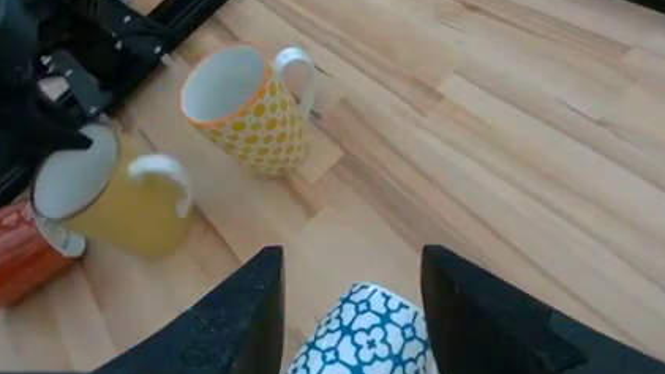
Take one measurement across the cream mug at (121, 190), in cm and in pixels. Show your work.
Real span ≈ 13.1 cm
Opposite edges: (47, 159), (188, 218)
Span in the image = √((188 - 47)² + (218 - 159)²) = 153 px
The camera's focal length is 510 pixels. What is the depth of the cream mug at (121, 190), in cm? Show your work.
Distance = focal length × real span / span in the image = 510 × 13.1 / 153 = 43.7 cm
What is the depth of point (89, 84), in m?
0.64
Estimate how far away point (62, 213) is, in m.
0.41
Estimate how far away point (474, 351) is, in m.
0.08
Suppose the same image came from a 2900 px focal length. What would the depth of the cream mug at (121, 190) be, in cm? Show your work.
Distance = focal length × real span / span in the image = 2900 × 13.1 / 153 = 248.3 cm
